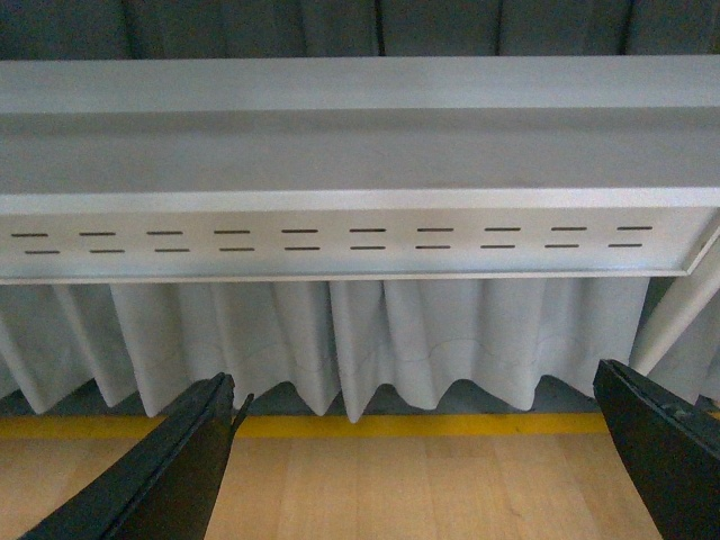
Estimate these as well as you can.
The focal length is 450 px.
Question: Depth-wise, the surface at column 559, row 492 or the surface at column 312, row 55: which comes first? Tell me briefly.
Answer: The surface at column 312, row 55, it seems.

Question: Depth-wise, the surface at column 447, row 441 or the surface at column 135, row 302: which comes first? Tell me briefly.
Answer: The surface at column 135, row 302, it seems.

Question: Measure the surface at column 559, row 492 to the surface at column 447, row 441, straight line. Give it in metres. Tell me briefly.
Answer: That's roughly 0.194 m.

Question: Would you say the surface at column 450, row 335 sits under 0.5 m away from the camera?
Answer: no

